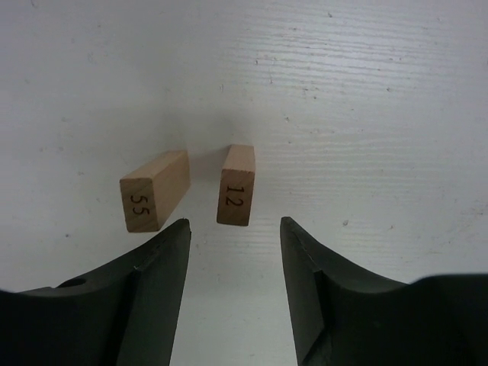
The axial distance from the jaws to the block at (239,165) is 0.010 m.
